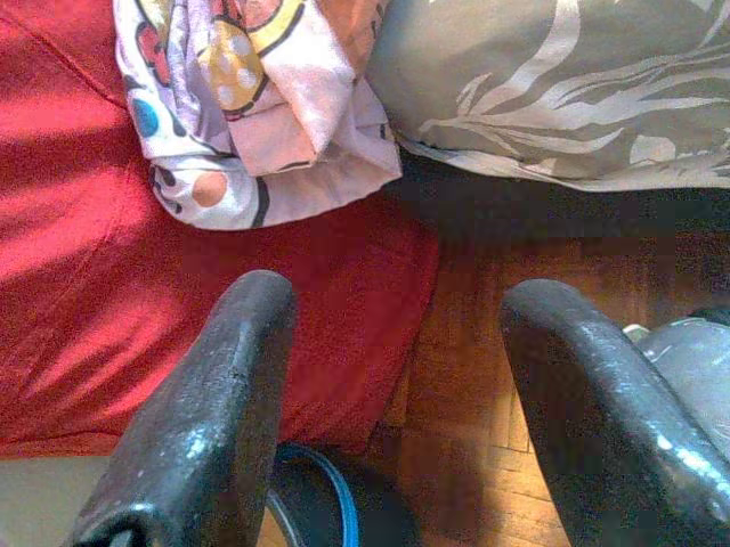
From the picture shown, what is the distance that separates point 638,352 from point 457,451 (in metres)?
0.60

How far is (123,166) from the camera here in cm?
36.6

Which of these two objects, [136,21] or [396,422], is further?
[396,422]

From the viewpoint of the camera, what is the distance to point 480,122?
355mm

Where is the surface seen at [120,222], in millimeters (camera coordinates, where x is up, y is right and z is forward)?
(40, -192, 356)

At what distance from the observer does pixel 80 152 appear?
336mm

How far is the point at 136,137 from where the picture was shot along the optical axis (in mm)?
377

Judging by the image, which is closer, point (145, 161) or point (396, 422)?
point (145, 161)

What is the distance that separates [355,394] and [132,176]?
372 millimetres

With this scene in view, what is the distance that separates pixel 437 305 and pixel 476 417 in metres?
0.17

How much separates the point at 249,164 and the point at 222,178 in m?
0.03

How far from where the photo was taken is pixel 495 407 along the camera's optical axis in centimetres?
60.4

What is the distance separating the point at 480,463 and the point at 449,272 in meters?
0.27

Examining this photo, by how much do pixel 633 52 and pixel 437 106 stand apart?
13.2 centimetres

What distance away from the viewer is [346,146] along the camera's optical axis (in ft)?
1.11

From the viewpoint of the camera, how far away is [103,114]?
35.3 centimetres

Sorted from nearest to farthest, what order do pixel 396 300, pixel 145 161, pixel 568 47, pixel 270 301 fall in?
pixel 270 301 < pixel 568 47 < pixel 145 161 < pixel 396 300

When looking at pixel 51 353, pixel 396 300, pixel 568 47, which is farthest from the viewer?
pixel 396 300

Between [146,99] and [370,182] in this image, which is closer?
[146,99]

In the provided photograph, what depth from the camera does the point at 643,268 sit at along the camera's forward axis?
55.3 cm

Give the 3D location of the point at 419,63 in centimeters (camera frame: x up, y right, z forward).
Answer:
(14.5, 3.7, 31.2)

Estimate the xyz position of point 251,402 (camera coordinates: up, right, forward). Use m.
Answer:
(-0.018, -0.016, 0.065)

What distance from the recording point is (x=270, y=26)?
279mm
